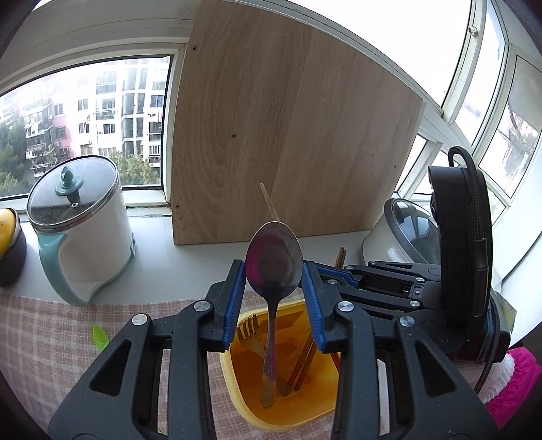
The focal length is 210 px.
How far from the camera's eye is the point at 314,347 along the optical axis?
0.671 ft

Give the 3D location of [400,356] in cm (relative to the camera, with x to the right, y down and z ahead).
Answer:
(4.6, 5.0, 5.3)

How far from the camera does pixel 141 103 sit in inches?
11.22

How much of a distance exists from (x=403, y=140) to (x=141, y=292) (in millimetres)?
632

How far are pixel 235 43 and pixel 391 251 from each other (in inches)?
16.15

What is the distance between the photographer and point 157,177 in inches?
15.92

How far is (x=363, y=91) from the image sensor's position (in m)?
0.307

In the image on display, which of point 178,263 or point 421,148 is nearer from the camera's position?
point 178,263

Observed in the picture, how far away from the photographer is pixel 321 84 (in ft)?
0.910

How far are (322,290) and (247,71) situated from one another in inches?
11.00

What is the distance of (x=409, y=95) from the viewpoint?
1.122ft

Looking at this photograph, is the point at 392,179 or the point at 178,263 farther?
the point at 392,179

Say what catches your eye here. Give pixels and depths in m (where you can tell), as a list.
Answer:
- pale wood panel (285, 135): 0.313 m
- white pot (84, 216)
- checked cloth (44, 338)
- white tabletop (190, 257): 0.352 m

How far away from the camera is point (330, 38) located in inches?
9.01

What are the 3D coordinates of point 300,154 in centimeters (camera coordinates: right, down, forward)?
(5.0, -11.3, 34.4)

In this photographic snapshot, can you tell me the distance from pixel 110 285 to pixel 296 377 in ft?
1.021

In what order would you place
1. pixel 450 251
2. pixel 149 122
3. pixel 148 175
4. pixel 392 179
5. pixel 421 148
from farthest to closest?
pixel 421 148 → pixel 392 179 → pixel 148 175 → pixel 149 122 → pixel 450 251

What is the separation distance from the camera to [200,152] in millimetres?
281
